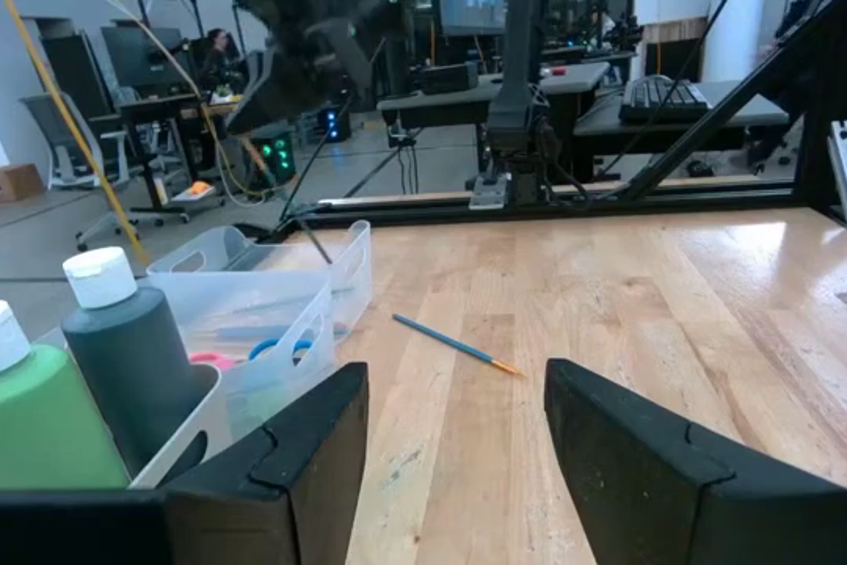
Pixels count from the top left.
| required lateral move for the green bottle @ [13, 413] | left |
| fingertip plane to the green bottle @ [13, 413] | 67 millimeters |
